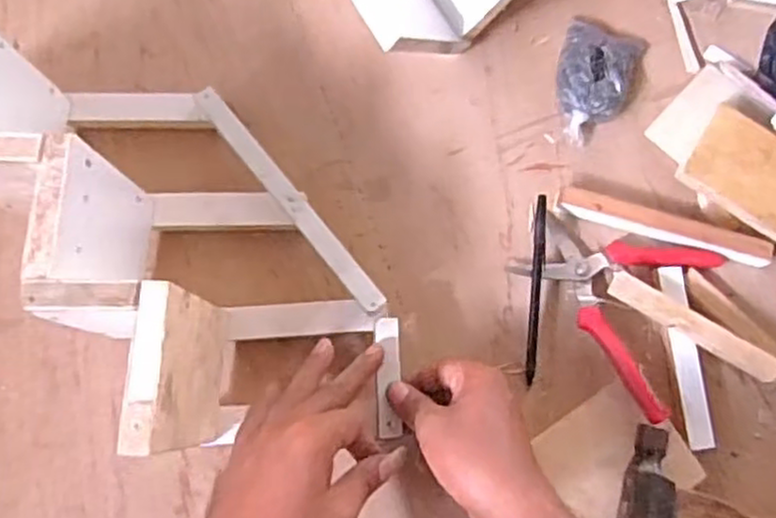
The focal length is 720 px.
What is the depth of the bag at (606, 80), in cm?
66.2
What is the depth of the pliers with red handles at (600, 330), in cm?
59.3
